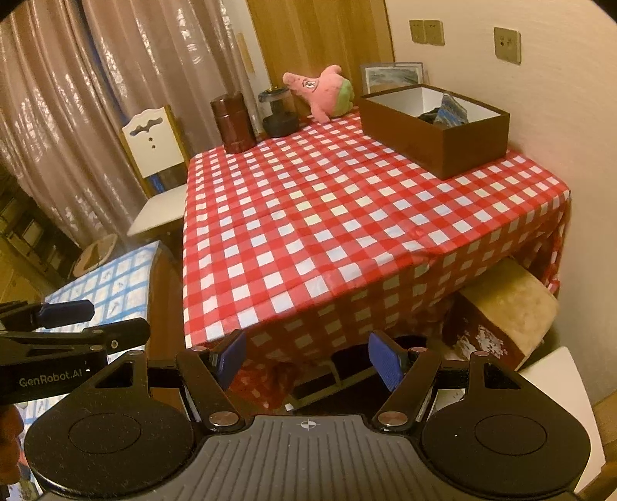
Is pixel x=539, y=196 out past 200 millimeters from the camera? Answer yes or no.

yes

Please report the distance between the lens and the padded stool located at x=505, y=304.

Depth: 523 millimeters.

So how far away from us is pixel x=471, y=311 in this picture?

570 millimeters from the camera.

